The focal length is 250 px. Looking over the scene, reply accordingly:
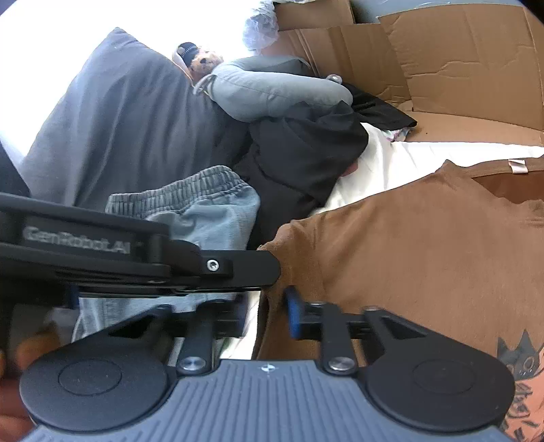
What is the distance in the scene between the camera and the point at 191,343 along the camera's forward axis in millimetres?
66

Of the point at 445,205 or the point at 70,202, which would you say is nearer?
the point at 445,205

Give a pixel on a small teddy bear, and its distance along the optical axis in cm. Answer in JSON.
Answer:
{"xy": [204, 63], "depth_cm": 45.1}

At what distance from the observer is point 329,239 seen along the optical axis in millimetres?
273

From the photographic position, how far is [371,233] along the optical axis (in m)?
0.26

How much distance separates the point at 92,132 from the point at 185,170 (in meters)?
0.20

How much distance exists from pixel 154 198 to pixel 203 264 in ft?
0.87

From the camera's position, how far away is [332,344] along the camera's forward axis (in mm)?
67

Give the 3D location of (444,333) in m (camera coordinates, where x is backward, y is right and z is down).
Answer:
(-0.153, 0.133, 0.079)

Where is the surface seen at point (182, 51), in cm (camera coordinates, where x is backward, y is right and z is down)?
(-45.1, -21.1, -41.8)

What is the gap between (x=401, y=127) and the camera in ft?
1.23

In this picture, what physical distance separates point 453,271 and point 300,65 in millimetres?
521

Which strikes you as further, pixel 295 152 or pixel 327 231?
pixel 295 152

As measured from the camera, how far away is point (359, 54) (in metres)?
0.41

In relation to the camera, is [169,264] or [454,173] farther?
[454,173]

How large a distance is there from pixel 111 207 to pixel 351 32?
0.53 metres

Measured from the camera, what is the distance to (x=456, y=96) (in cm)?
33.1

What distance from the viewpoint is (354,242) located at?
0.844 ft

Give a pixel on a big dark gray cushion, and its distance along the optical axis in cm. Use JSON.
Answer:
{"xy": [119, 129], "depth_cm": 36.7}
